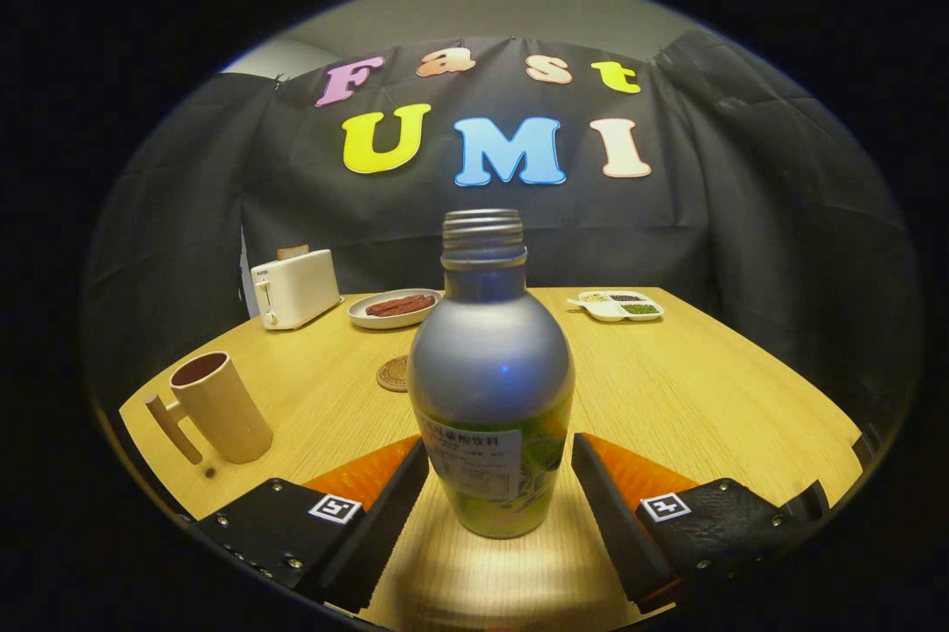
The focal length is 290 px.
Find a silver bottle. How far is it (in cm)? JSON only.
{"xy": [492, 377], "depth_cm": 8.6}
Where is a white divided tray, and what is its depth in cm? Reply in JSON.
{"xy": [619, 305], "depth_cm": 48.3}
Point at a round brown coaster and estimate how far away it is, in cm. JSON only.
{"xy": [393, 372], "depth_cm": 33.3}
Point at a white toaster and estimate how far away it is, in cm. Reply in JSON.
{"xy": [293, 288], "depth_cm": 47.2}
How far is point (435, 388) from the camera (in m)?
0.090
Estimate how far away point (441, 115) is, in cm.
63.2
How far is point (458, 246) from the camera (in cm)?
8.7
